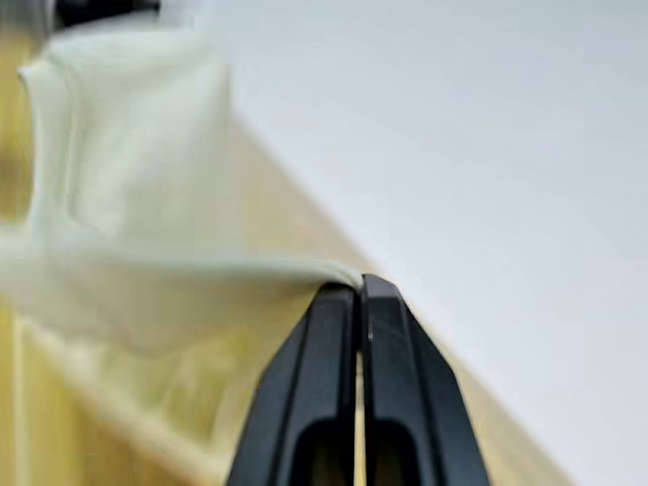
Can you tell how far the surface at [323, 298] is from the camera?
78 mm
Need depth of the surface at [471, 448] from the camera.
54 mm
Camera-to-surface at [438, 368] range?
62 mm
Tell me the distance between the surface at [346, 293] and the surface at [386, 315].
14 mm
How far is the surface at [386, 315] from where the picture was taken?
70 mm
Please verify whether the lens is less than 30 mm from the surface at [458, 404]. True or false?
false
What's the depth to the surface at [346, 293]?
80 mm
